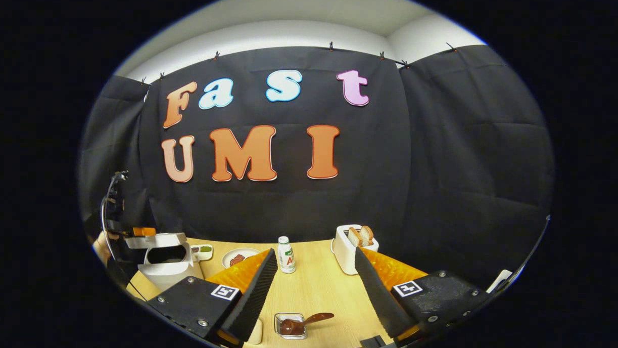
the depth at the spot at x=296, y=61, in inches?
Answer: About 27.7 inches
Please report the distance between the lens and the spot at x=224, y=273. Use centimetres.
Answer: About 8.3 centimetres
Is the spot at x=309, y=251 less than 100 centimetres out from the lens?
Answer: Yep
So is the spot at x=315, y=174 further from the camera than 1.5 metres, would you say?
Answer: Nope
